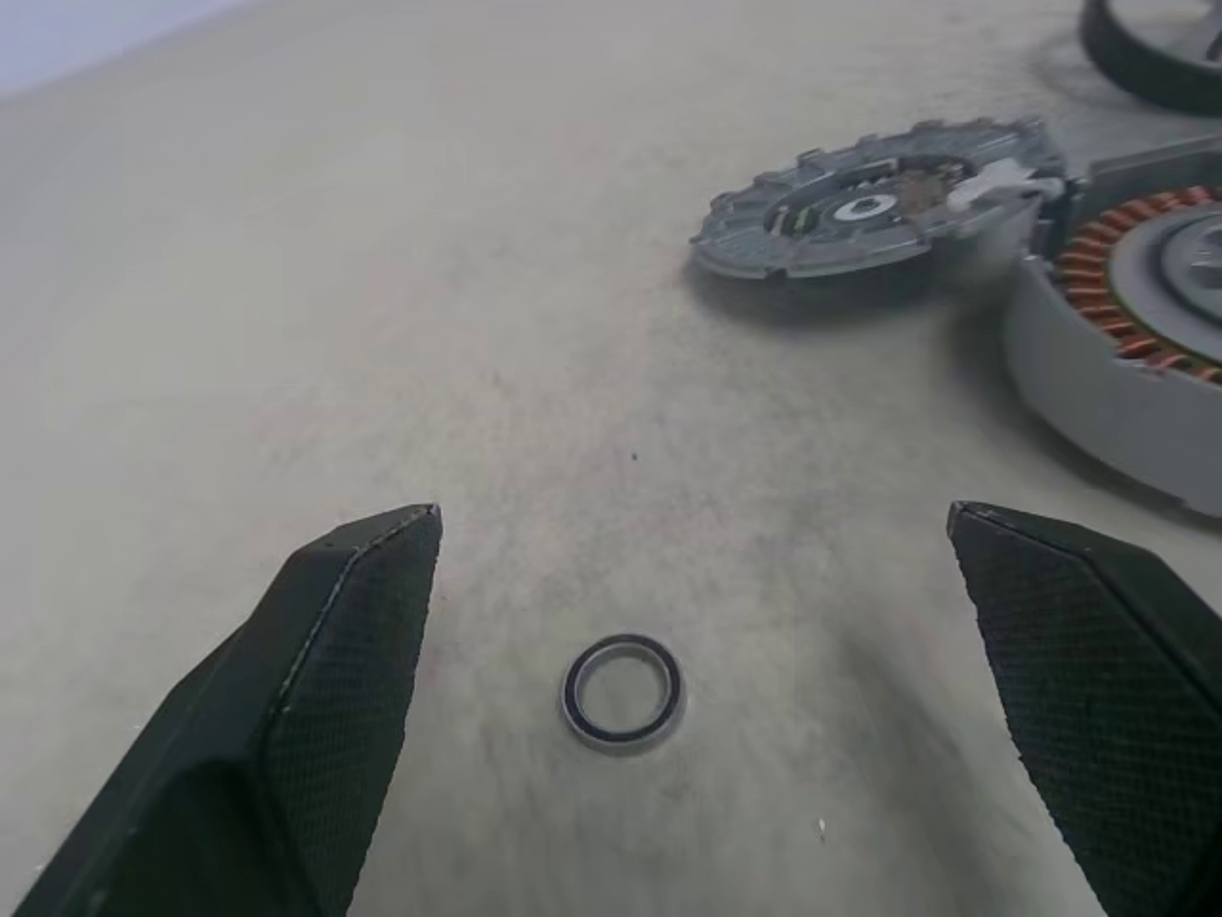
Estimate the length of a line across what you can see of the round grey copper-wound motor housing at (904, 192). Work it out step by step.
Physical size: about 8.3 cm
Edges: (693, 246), (1060, 154)
Apparent size = sqrt((1060 - 693)^2 + (246 - 154)^2) = 378 px
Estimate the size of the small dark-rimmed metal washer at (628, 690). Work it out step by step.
Physical size: about 1.9 cm
Edges: (573, 728), (675, 660)
Apparent size = sqrt((675 - 573)^2 + (728 - 660)^2) = 123 px
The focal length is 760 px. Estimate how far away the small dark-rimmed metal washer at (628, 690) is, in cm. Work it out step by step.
Distance from the camera = focal length * physical size / apparent size = 760 * 1.9 / 123 = 11.7 cm
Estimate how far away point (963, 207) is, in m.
0.156
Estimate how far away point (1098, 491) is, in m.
0.130
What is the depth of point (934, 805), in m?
0.100
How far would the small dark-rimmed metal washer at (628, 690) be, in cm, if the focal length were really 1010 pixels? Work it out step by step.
Distance from the camera = focal length * physical size / apparent size = 1010 * 1.9 / 123 = 15.6 cm
